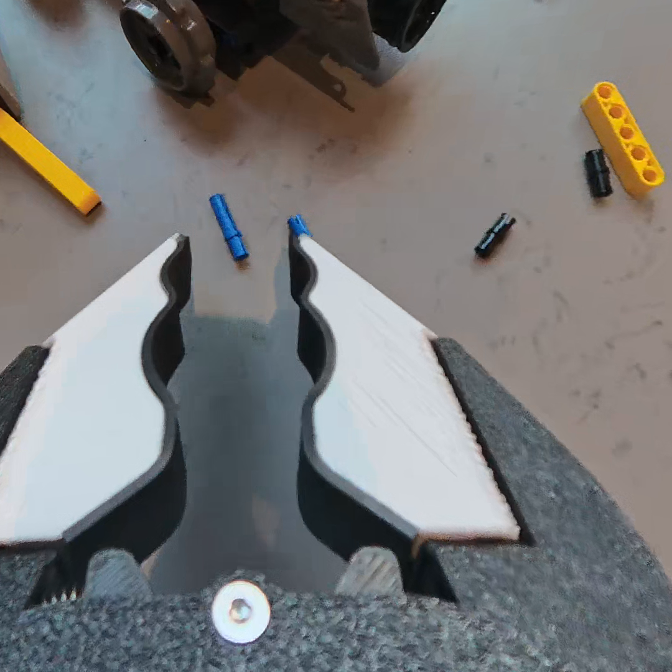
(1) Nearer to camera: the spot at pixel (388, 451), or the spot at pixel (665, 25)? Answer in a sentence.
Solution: The nearer one is the spot at pixel (388, 451).
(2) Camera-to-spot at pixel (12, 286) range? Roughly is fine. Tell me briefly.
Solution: About 15 centimetres from the camera.
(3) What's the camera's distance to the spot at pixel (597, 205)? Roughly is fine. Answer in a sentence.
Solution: The depth is 18 centimetres.
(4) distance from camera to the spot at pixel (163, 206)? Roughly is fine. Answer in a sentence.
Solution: It's roughly 16 centimetres from the lens.
